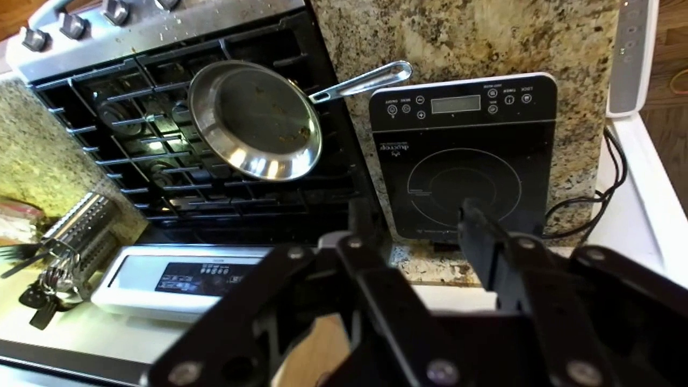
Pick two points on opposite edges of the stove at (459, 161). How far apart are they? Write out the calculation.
True size ≈ 28.7 cm
Endpoints: (382, 170), (551, 152)
Size in the image = √((551 - 382)² + (170 - 152)²) = 170 px
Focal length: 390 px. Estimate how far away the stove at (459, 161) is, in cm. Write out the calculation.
Depth = focal length × true size / size in the image = 390 × 28.7 / 170 = 65.8 cm
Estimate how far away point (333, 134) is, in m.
0.77
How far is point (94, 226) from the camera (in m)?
1.18
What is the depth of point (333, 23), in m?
0.65
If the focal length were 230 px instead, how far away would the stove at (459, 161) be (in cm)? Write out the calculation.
Depth = focal length × true size / size in the image = 230 × 28.7 / 170 = 38.8 cm
